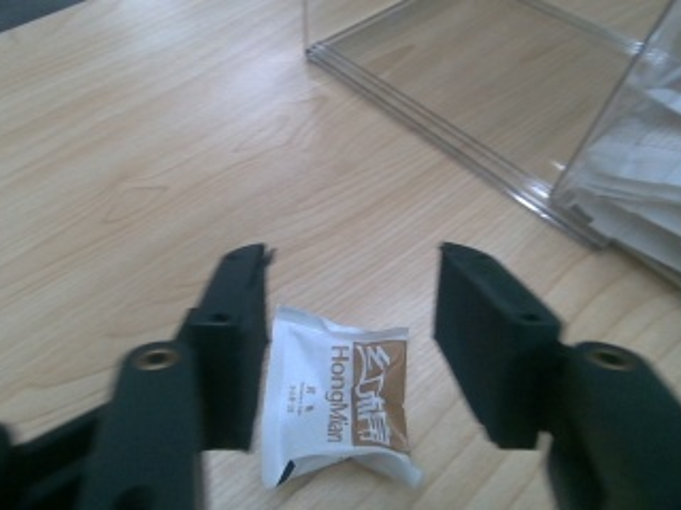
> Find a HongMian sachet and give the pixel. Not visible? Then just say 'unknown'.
(337, 409)
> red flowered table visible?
No
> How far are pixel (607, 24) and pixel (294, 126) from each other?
~21.1 cm
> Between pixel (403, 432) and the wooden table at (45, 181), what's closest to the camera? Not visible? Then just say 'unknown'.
Pixel (403, 432)
